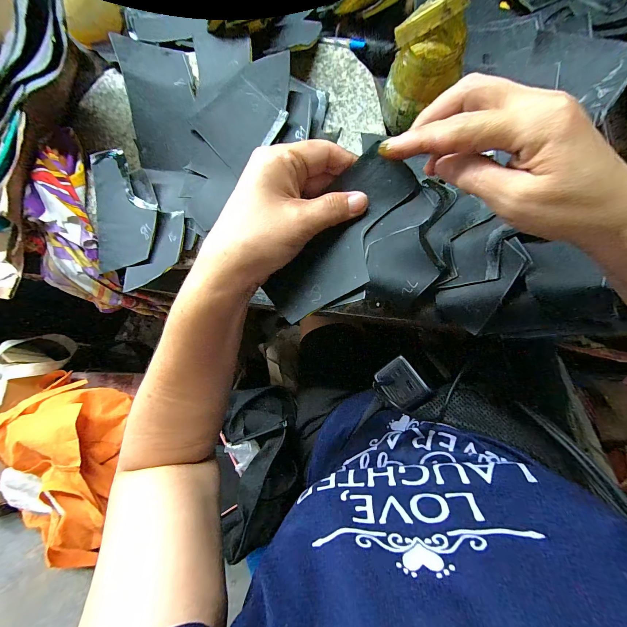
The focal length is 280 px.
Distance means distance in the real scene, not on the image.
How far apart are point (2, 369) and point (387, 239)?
72.5 centimetres

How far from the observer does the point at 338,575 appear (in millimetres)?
169

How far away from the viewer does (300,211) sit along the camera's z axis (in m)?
0.17

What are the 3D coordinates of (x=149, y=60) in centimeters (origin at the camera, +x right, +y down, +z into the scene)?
(-20.0, -30.9, 33.7)

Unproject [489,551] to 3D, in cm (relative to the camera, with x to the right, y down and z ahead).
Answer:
(10.5, 14.3, 16.6)

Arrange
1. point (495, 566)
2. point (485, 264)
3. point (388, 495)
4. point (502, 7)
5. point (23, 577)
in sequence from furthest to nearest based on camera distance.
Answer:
point (23, 577) → point (502, 7) → point (485, 264) → point (388, 495) → point (495, 566)

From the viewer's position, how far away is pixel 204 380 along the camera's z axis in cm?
22.7

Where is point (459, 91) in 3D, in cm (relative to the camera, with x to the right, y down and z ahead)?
(8.7, -13.3, 16.5)

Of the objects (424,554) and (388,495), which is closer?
(424,554)

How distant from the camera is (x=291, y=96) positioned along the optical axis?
29.6 centimetres

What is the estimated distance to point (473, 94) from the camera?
162 millimetres

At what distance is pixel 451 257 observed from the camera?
282 mm

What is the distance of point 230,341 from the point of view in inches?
8.70

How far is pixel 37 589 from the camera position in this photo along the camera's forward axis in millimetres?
423

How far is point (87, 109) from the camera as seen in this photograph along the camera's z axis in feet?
1.19

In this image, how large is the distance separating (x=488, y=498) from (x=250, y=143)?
393 millimetres

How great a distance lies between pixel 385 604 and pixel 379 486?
0.08 m

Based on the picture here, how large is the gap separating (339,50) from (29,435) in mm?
657

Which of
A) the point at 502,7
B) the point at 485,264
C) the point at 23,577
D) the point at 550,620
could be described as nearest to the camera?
the point at 550,620

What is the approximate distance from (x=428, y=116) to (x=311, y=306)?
0.14 metres

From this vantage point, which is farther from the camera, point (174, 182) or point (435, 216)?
point (174, 182)

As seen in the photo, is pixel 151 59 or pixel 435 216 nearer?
pixel 435 216
